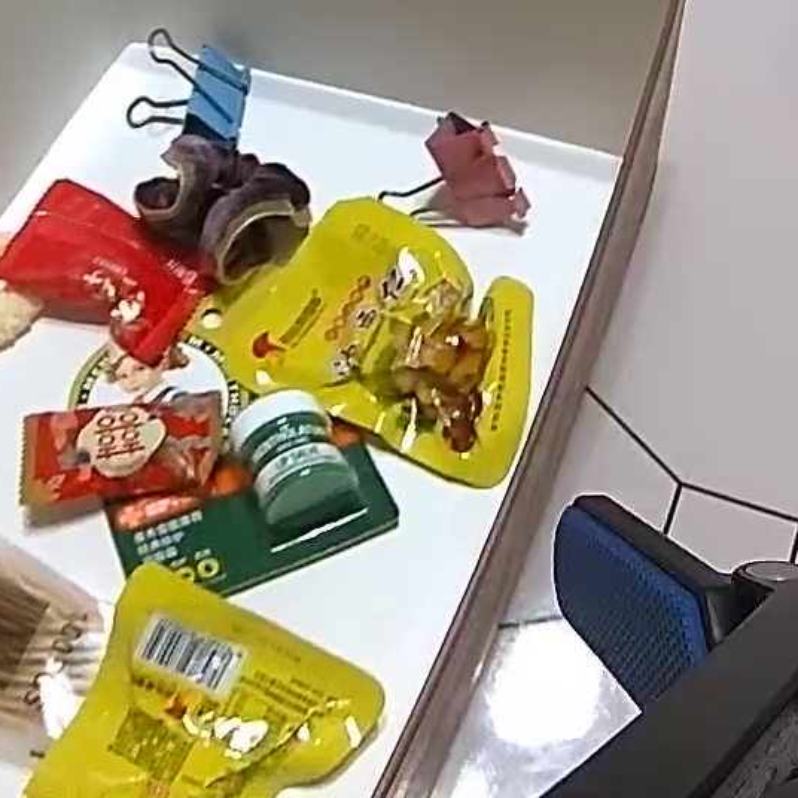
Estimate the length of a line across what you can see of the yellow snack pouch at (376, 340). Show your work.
True span ≈ 7.3 cm
Edges: (344, 418), (426, 225)
Apparent span = √((426 - 344)² + (418 - 225)²) = 210 px
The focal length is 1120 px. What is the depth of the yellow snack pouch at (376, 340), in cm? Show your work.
Depth = focal length × true span / apparent span = 1120 × 7.3 / 210 = 38.9 cm
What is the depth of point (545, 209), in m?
0.415
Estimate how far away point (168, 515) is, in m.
0.359
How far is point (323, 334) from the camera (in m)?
0.389
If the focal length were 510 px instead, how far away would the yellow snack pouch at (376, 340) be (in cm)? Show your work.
Depth = focal length × true span / apparent span = 510 × 7.3 / 210 = 17.7 cm
